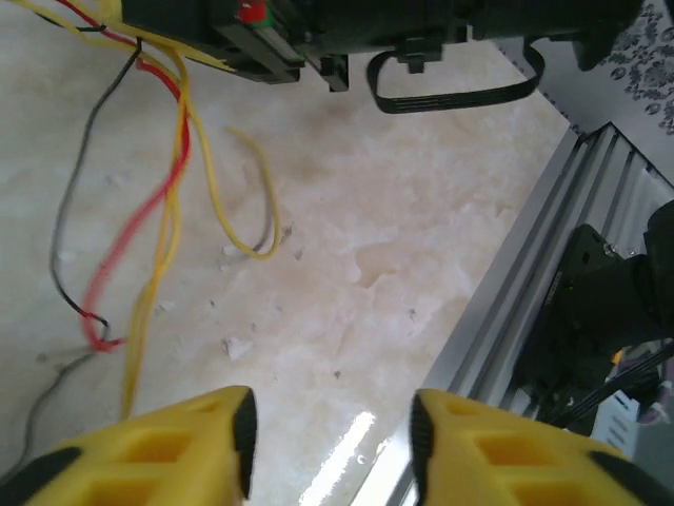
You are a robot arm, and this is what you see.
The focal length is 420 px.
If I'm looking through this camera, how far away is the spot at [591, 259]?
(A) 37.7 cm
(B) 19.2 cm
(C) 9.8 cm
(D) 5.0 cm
A
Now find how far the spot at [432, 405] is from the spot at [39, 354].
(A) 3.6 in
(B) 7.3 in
B
